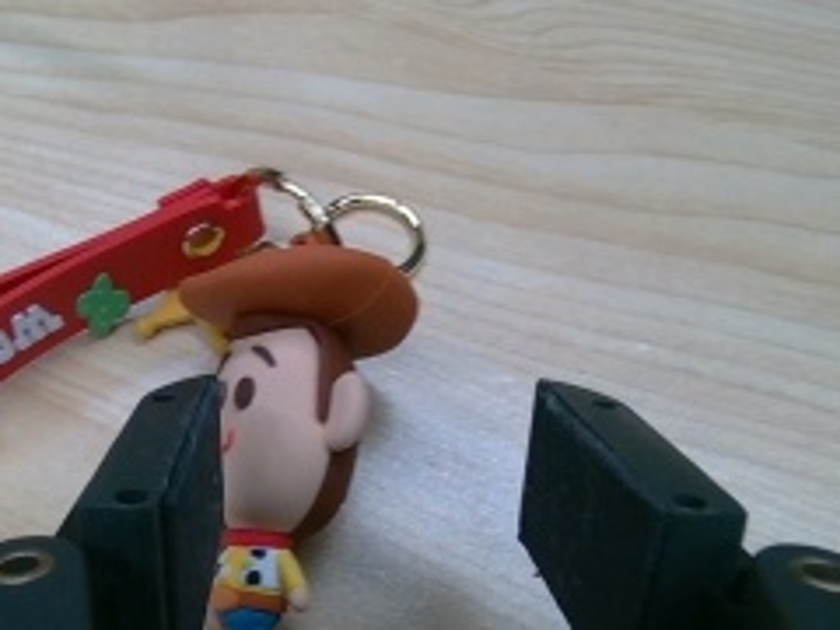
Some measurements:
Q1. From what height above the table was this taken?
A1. 12.6cm

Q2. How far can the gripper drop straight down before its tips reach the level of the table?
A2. 2.3cm

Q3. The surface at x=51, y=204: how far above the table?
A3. 0.0cm

